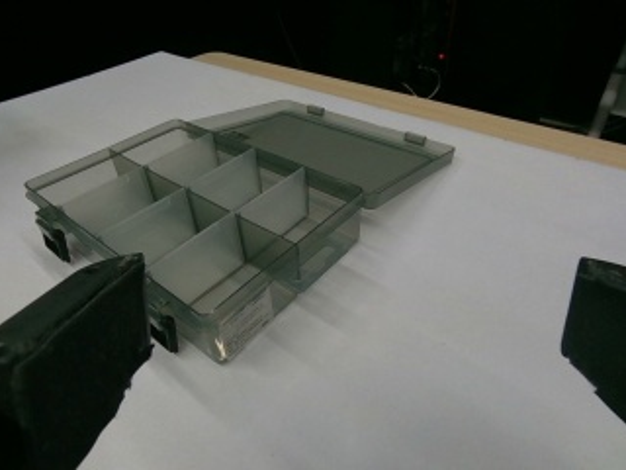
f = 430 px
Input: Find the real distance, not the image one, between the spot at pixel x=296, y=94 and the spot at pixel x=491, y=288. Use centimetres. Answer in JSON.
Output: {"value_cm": 34.3}
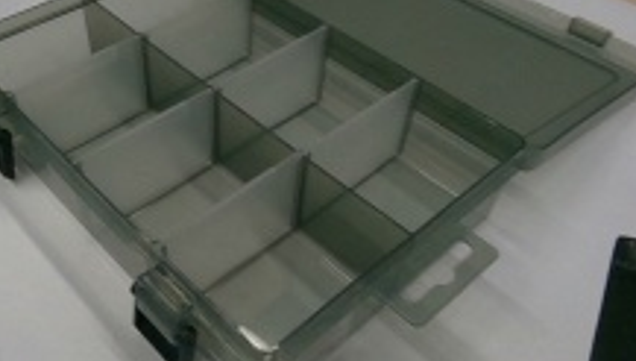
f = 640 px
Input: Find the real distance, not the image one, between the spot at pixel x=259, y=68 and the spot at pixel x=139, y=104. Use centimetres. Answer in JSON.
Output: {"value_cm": 6.3}
